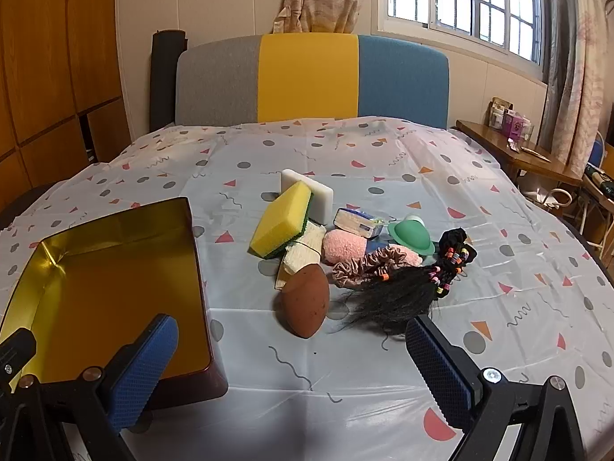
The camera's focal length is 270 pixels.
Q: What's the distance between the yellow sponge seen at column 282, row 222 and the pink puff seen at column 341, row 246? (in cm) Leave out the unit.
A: 7.7
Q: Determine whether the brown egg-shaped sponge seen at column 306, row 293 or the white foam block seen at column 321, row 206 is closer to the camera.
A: brown egg-shaped sponge
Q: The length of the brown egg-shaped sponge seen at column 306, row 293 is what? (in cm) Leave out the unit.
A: 6.9
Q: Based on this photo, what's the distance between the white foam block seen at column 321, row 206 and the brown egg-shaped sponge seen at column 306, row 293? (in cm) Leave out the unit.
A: 17.5
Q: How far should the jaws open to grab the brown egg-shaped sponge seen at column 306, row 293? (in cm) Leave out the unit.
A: 4.5
